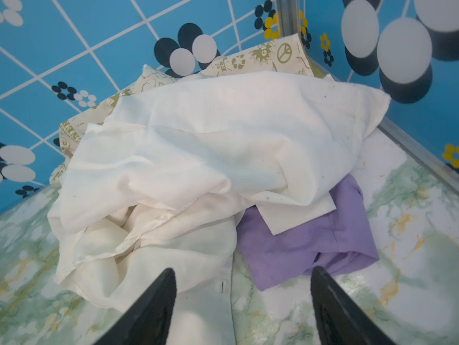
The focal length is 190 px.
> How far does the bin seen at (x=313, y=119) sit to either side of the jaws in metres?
I can't see the bin here.
> Give a pixel on any cloth, and its distance along the optical axis in metres.
(x=303, y=235), 0.209 metres
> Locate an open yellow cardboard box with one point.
I don't see any open yellow cardboard box in this image.
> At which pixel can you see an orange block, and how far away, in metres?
I don't see the orange block anywhere in the frame.
